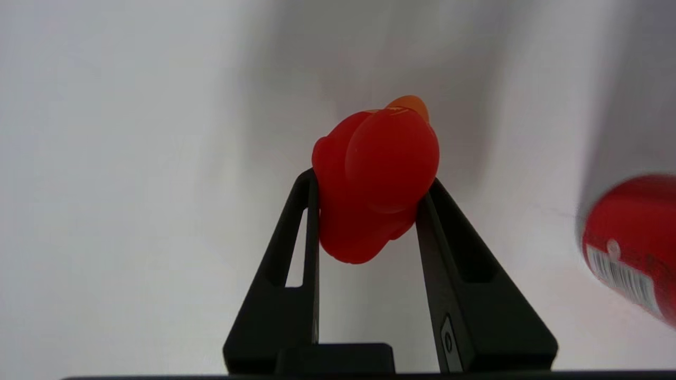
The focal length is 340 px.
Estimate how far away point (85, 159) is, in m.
0.155
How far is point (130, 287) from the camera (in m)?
0.166
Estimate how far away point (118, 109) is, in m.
0.151
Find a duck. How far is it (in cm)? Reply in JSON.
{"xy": [375, 177], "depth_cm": 9.4}
